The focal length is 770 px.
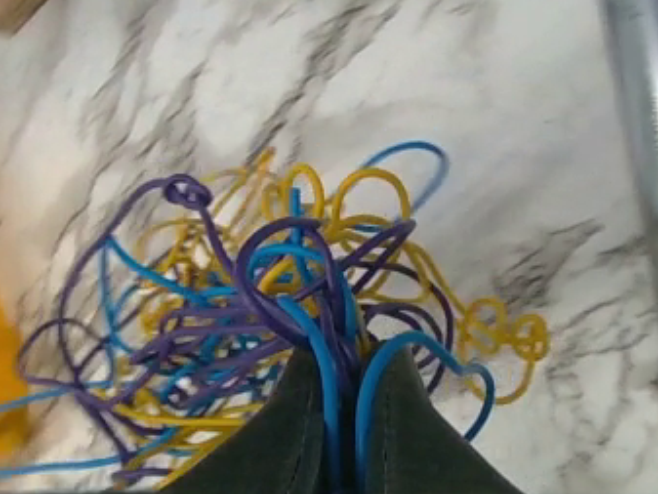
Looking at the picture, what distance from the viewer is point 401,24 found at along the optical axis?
273mm

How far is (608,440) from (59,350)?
26.2 centimetres

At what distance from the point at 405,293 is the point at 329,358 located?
0.461ft

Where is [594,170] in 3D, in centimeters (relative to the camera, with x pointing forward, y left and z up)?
(23.2, -8.2, 2.4)

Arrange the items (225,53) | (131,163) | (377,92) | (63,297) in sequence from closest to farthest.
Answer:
(377,92), (225,53), (131,163), (63,297)

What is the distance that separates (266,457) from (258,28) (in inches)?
9.84

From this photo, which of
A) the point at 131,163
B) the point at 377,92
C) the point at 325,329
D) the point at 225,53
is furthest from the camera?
the point at 131,163

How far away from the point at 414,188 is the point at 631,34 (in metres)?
0.087

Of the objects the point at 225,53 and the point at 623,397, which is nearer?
the point at 623,397

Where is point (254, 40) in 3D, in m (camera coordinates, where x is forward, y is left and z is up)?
(0.313, 0.029, 0.083)

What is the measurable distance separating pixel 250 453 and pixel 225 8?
0.869 ft

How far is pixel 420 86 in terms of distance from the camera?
0.268 meters

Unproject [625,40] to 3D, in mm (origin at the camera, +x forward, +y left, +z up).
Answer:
(223, -89, 62)

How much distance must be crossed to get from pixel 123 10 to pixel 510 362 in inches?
9.39

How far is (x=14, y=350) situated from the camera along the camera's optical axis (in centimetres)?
39.4

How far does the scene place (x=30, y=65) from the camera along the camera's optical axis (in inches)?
15.62

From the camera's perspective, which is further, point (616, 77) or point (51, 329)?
point (51, 329)

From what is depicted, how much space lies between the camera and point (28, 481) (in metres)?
0.389

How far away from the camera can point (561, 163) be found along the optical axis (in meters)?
0.238

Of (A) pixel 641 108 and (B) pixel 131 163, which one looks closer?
(A) pixel 641 108

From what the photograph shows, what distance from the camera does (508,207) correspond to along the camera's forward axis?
248 millimetres

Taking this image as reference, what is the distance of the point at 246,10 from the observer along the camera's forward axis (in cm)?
31.5

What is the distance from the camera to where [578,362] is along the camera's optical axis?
233 millimetres
